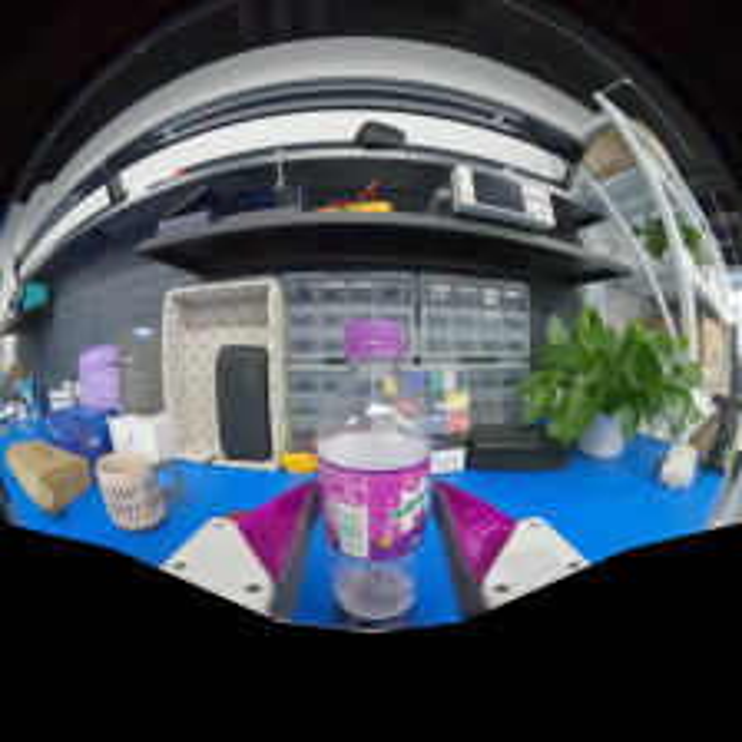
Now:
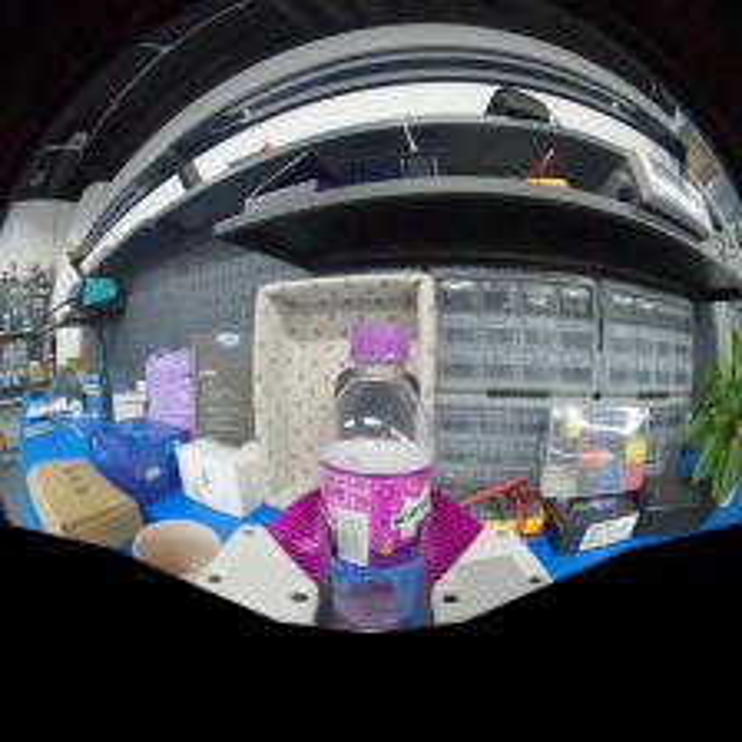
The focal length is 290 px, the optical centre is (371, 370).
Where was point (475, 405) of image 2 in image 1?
[315, 371]
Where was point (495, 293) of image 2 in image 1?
[328, 289]
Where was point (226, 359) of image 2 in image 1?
[142, 347]
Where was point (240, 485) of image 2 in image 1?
[156, 440]
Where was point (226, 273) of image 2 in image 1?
[137, 278]
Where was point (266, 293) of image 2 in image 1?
[170, 296]
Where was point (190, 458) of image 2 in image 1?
[119, 426]
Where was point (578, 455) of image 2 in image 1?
hidden
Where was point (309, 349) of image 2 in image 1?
[199, 336]
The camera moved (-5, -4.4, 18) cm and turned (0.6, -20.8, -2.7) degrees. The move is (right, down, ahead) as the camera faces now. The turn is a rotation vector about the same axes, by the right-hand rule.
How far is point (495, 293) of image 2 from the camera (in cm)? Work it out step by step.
Same point in image 1: (328, 289)
Lens distortion: too large to triangulate
Estimated depth ≈ 38.1 cm
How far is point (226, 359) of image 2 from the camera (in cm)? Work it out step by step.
Same point in image 1: (142, 347)
Lens distortion: too large to triangulate
Estimated depth ≈ 46.0 cm
